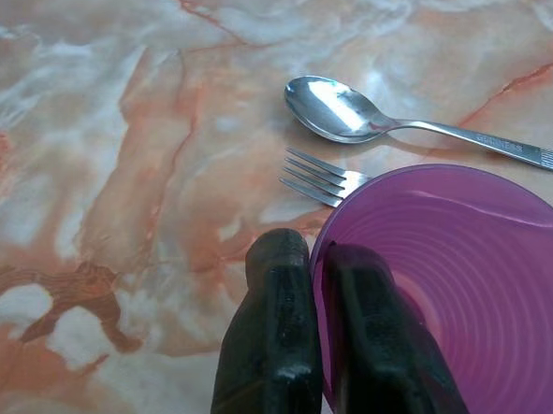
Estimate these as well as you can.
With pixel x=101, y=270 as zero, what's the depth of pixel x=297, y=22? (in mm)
81 millimetres
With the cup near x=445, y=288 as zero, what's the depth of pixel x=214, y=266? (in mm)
50 millimetres
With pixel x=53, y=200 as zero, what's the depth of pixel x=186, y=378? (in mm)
-44 millimetres
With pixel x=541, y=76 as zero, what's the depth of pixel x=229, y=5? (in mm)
43 millimetres
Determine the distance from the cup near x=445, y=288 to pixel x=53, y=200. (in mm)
197 millimetres
